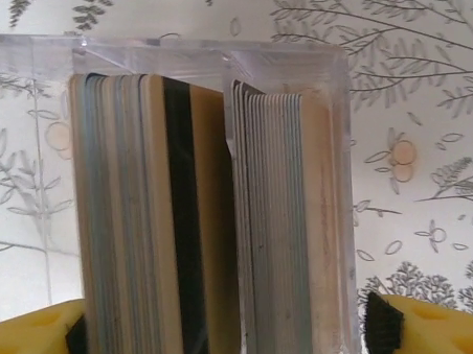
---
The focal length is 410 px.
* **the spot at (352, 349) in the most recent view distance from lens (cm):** 16
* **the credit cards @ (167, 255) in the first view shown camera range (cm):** 8
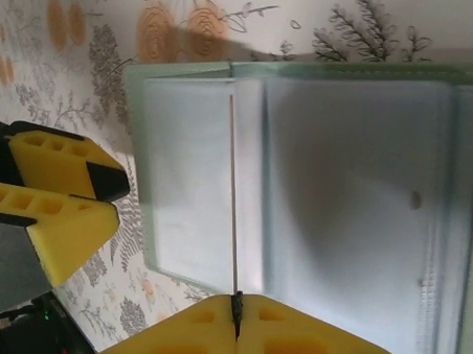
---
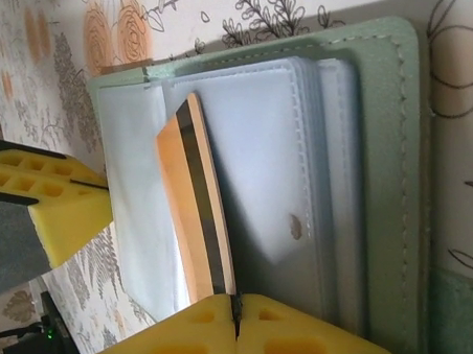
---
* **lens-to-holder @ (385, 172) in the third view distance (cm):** 7
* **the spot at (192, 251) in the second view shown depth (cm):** 20
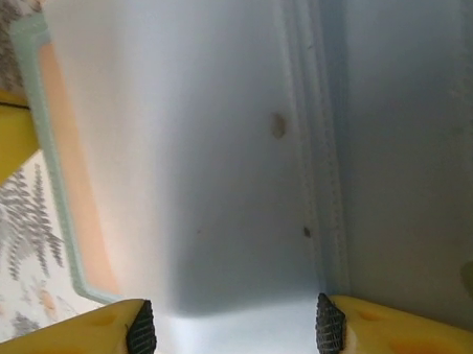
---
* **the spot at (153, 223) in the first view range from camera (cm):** 8
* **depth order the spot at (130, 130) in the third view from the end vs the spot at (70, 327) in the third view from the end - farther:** spot at (70, 327) in the third view from the end
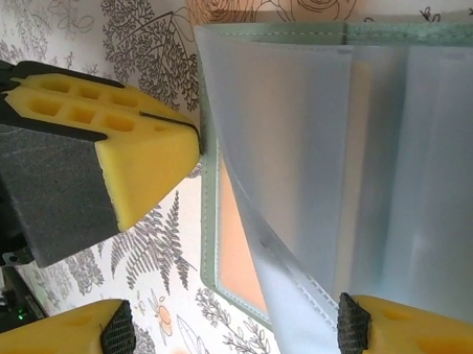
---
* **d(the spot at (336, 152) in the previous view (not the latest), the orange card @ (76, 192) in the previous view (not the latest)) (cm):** 9
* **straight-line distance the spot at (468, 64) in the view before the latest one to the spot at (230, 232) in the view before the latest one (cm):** 6
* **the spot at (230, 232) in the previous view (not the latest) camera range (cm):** 10
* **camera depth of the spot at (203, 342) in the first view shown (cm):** 9
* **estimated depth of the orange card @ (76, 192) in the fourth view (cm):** 14
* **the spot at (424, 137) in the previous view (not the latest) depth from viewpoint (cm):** 7
